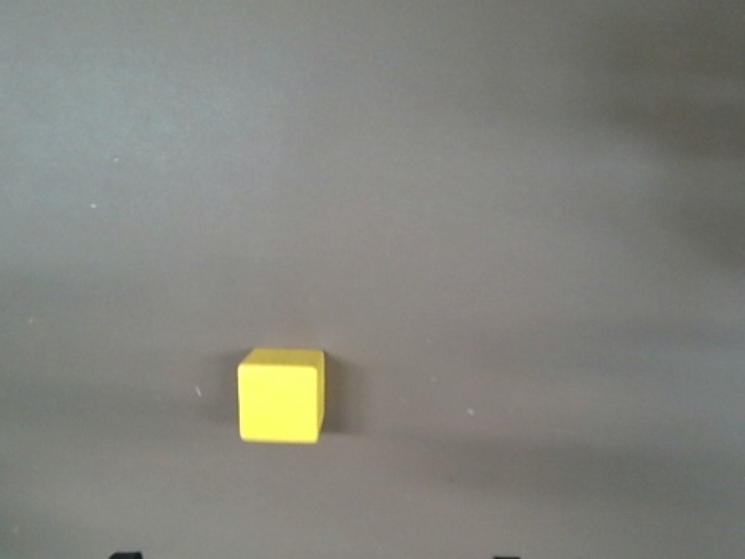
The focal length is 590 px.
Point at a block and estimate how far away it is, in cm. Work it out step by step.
Pixel: (280, 394)
Edge pixels: (282, 348), (282, 442)
Size in pixels = 442 - 348 = 94 px
Physical size: about 6.2 cm
Depth = focal length * physical size / size in pixels = 590 * 6.2 / 94 = 38.9 cm
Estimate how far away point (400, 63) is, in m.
0.363
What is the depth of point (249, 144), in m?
0.380
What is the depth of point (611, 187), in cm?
37.4
